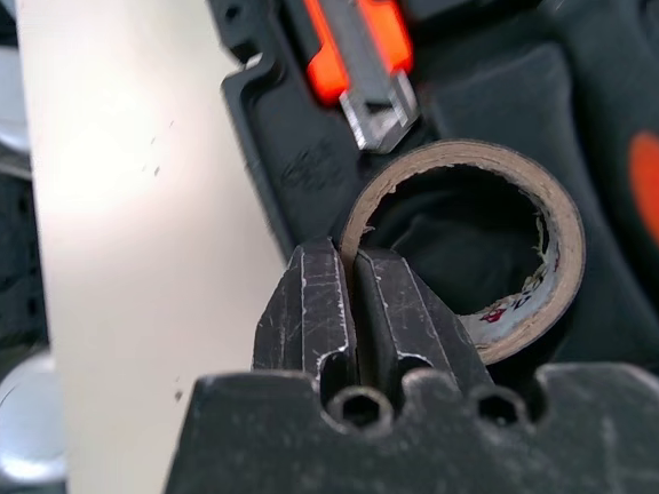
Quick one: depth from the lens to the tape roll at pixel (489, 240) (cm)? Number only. 10.9
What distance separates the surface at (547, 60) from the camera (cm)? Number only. 10.8
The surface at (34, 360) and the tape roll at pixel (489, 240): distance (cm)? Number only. 29.9
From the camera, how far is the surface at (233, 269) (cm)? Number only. 14.2
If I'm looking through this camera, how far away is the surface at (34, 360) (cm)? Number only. 28.5
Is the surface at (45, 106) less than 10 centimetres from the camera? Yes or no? no
